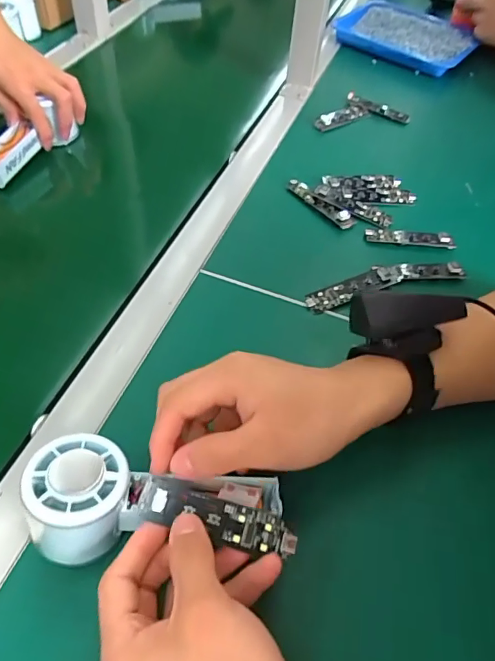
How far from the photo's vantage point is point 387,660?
0.301m

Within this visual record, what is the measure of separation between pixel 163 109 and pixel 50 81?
1.103 meters

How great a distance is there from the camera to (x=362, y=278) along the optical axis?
455mm

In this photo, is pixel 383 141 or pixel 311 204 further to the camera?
pixel 383 141

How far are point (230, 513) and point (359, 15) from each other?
90.1 cm

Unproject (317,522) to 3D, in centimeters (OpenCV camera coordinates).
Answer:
(5.1, 13.8, 34.8)

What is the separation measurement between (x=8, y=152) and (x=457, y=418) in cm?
51.3

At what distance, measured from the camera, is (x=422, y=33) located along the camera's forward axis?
80.1cm

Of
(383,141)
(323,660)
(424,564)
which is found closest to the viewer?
(323,660)

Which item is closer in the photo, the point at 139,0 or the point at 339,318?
the point at 339,318

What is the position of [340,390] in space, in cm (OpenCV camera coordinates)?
(5.6, 3.6, 28.7)

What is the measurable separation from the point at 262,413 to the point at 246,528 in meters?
0.067

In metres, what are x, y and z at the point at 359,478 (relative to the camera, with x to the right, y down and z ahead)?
(0.083, 0.109, 0.358)

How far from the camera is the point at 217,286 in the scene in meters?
0.453

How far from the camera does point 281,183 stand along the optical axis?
54.8 centimetres

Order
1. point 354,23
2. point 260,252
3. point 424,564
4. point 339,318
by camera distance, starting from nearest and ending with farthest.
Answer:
point 424,564 → point 339,318 → point 260,252 → point 354,23

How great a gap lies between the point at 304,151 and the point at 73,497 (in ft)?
1.623

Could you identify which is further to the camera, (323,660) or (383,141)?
(383,141)

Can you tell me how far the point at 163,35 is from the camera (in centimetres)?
131.9

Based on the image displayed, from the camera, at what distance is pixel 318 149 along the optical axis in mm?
616

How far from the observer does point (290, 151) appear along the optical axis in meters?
0.597

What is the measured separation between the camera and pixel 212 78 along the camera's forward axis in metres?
1.537

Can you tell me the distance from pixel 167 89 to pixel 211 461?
4.934ft
